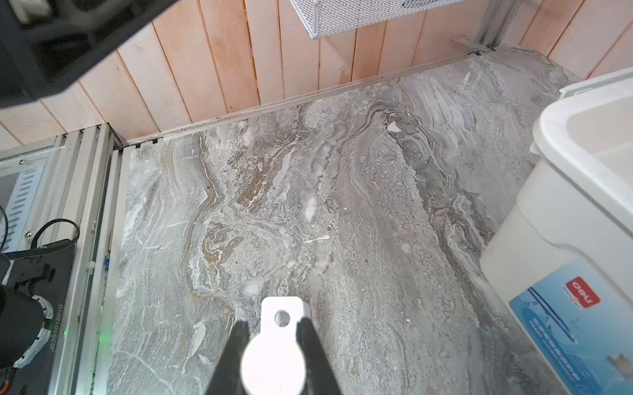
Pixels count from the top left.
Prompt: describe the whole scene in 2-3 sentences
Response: The camera looks down at a grey, marble-patterned surface that is mostly clear, with the blurry gripper at the bottom centre. A white plastic bin with a blue label sits on the right, and metal rails with some black equipment and a cable are on the left. Light wood paneling runs along the back, with part of a white mesh-like object at the top.

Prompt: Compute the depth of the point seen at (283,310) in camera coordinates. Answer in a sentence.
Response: The point seen at (283,310) lies at roughly 25.3 centimeters from the camera.

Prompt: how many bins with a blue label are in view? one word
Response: One

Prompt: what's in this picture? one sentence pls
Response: A wrist or gripper camera view of a grey marble-patterned surface with a white plastic bin on the right, metal framing on the left and wood paneling behind.

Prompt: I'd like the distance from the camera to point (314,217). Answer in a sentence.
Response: The depth of point (314,217) is 35.8 centimeters.

